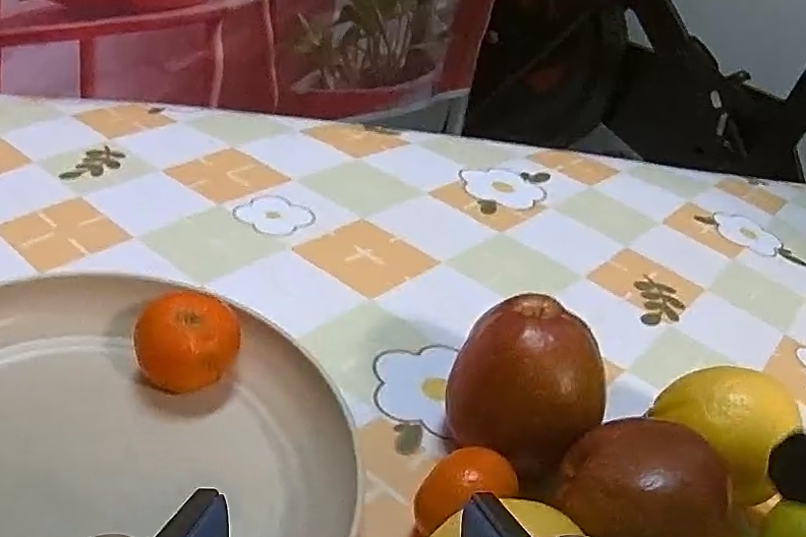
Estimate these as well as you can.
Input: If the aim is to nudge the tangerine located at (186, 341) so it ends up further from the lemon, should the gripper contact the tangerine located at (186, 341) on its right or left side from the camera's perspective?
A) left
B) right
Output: B
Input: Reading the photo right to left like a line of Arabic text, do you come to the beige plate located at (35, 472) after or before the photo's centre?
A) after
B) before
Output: A
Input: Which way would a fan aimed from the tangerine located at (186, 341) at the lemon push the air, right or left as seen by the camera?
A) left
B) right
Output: B
